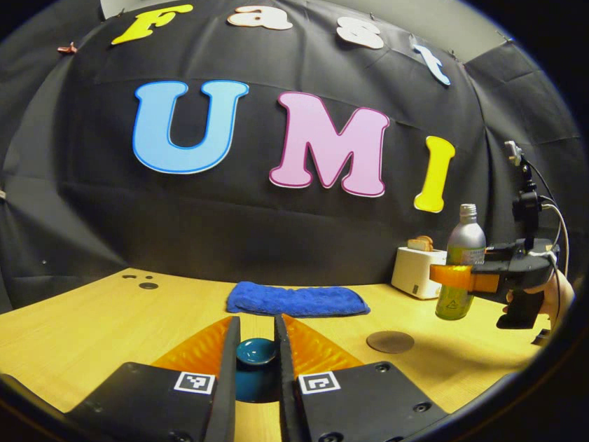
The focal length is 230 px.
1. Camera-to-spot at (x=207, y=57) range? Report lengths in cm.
Maybe 47.7 cm.
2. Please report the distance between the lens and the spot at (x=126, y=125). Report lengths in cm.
Somewhere near 45.2 cm.
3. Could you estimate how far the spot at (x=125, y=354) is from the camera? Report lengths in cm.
19.3 cm.
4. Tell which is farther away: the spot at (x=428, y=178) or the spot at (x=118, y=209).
The spot at (x=428, y=178), it's more distant.
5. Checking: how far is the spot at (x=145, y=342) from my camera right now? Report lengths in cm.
Roughly 24.7 cm.
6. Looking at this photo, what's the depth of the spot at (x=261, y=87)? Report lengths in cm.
53.7 cm.
